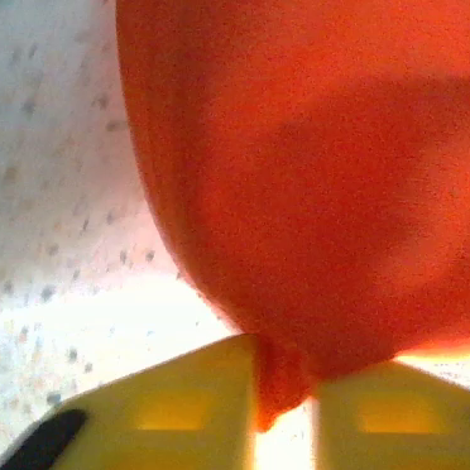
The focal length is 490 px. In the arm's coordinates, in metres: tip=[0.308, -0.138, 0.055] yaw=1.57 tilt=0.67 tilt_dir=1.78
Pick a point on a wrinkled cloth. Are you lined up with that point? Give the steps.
Wrinkled cloth: pixel (404, 92)
Going straight down, the gripper lands at: (231, 316)
Gap right in the picture: about 0.077 m
Gap up in the picture: about 0.038 m
Picture right, in the arm's axes = (cos(yaw), sin(yaw)) = (cos(1.57), sin(1.57)) = (0.001, 1.000)
Picture up, in the arm's axes = (-sin(yaw), cos(yaw)) = (-1.000, 0.001)
Move = gap right * picture right + gap up * picture up = 0.077 * (0.001, 1.000) + 0.038 * (-1.000, 0.001) = (-0.038, 0.077) m
New position = tip + move = (0.308, -0.138) + (-0.038, 0.077) = (0.270, -0.061) m
Distance to move = sqrt((-0.038)^2 + 0.077^2) = 0.086 m
Lined up (within 0.02 m)? 0.086 >= 0.02, so no
